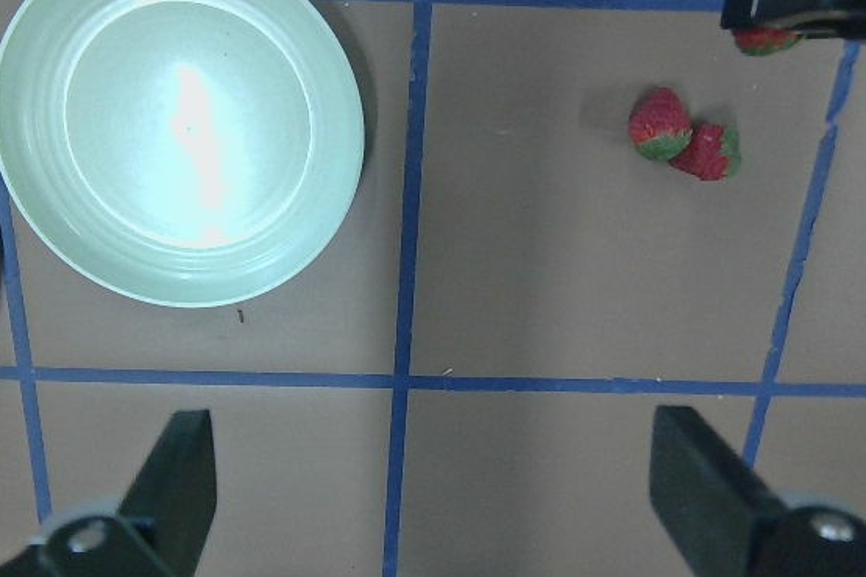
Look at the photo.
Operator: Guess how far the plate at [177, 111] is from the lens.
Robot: In this image, the depth of the plate at [177, 111] is roughly 0.400 m.
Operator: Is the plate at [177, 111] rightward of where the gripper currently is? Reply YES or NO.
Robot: NO
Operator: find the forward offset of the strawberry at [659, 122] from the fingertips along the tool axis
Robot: Moving straight along its axis, the tool tip reaches the level of the strawberry at [659, 122] after 0.249 m.
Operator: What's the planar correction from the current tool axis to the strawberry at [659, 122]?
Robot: To center the strawberry at [659, 122] on the tool axis, the gripper moves 0.132 m to the right and 0.055 m up.
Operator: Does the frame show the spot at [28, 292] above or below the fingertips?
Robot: In the frame, the spot at [28, 292] is above the fingertips.
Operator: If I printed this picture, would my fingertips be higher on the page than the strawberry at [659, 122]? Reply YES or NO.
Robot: NO.
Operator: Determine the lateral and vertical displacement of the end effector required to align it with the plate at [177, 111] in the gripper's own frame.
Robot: To center the plate at [177, 111] on the tool axis, the gripper moves 0.128 m to the left and 0.061 m up.
